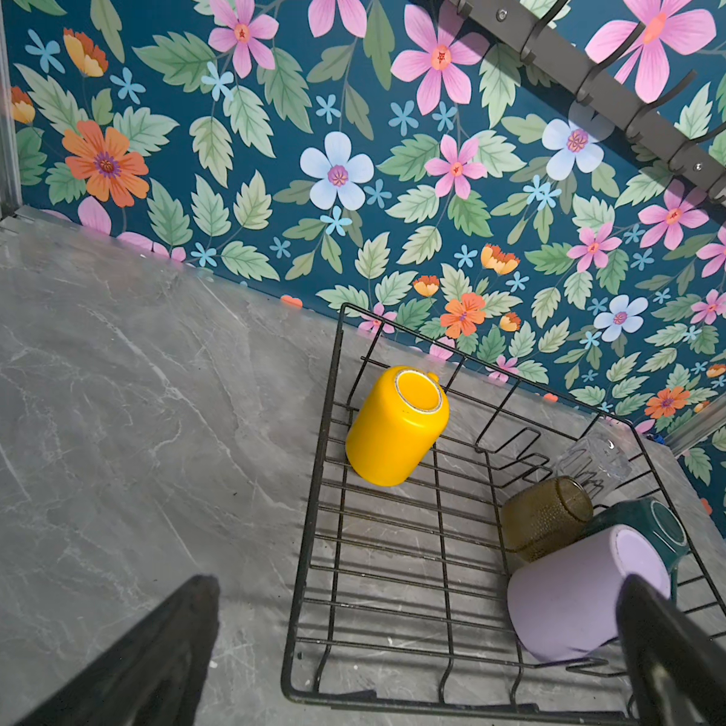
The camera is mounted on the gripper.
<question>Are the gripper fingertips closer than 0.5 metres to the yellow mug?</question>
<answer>yes</answer>
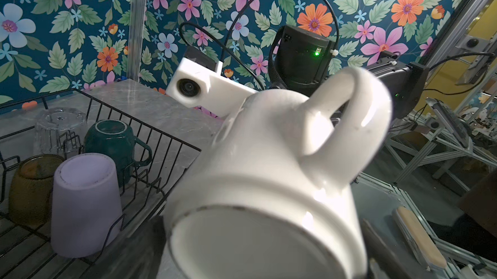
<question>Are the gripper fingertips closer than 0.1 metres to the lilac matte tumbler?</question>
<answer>no</answer>
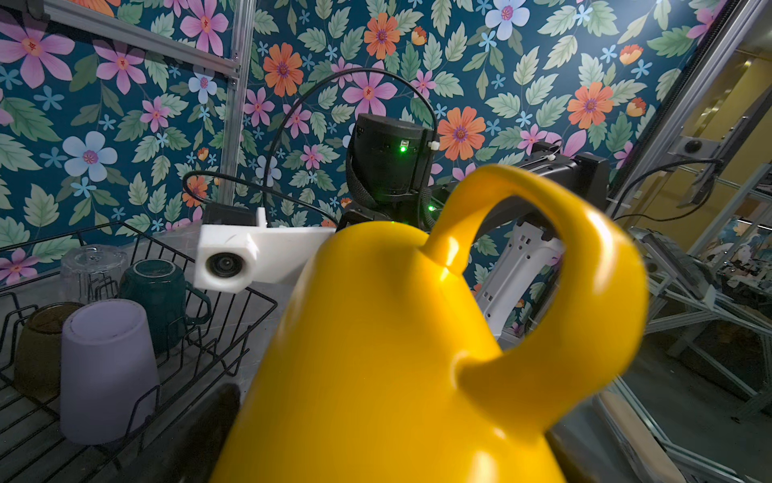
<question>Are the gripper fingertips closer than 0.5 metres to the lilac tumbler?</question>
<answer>yes</answer>
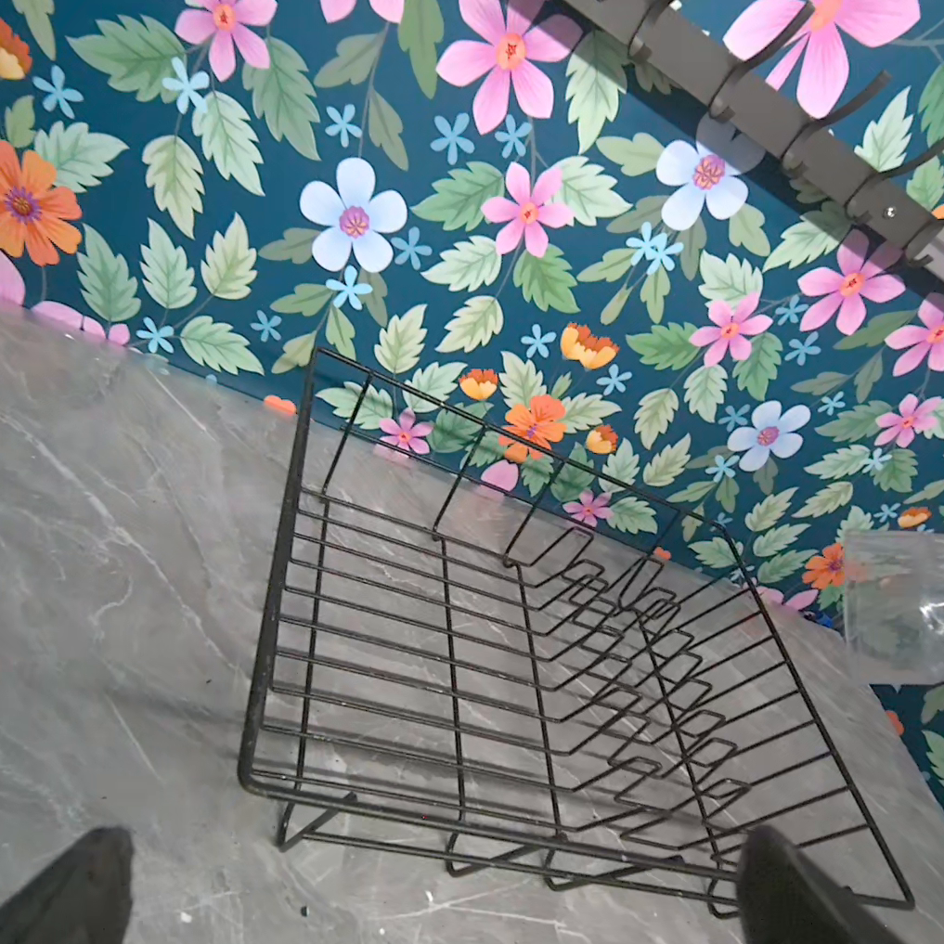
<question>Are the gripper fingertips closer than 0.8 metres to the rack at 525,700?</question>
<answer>yes</answer>
